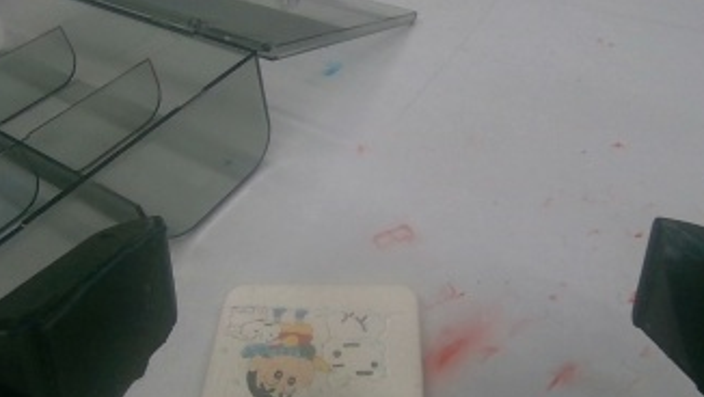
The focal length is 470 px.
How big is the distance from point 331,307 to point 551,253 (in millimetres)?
74

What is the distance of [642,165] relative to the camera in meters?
0.177

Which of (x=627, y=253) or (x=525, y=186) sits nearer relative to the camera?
(x=627, y=253)

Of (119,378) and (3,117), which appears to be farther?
(3,117)

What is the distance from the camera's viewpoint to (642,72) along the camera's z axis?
219 mm

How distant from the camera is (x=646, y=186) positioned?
0.555 feet

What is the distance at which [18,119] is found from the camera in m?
0.213

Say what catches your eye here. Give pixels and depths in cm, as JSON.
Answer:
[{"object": "card", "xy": [322, 385], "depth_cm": 12.1}]

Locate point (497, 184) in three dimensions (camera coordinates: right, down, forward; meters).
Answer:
(0.054, -0.005, 0.173)

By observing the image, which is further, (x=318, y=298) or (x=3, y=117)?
(x=3, y=117)

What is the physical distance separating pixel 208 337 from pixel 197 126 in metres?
0.067

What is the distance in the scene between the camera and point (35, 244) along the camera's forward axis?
16.2cm

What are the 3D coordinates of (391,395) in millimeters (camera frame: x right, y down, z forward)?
(10, 51, 119)

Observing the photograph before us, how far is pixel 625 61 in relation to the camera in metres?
0.225

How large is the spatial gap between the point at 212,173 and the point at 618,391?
0.489 feet

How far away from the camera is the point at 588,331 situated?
0.432 feet

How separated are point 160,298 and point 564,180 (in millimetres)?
148

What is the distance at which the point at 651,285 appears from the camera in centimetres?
7.9
